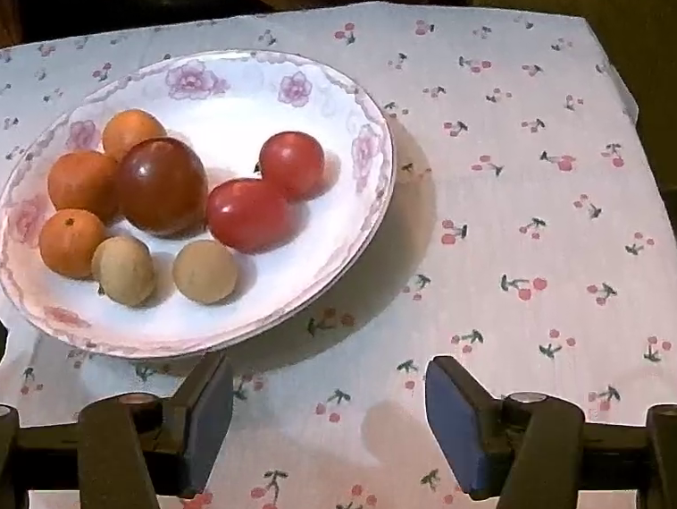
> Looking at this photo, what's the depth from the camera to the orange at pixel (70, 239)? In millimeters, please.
263 mm
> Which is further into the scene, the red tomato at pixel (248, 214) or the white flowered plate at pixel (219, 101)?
The white flowered plate
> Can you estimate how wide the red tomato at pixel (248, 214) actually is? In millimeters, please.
35 mm
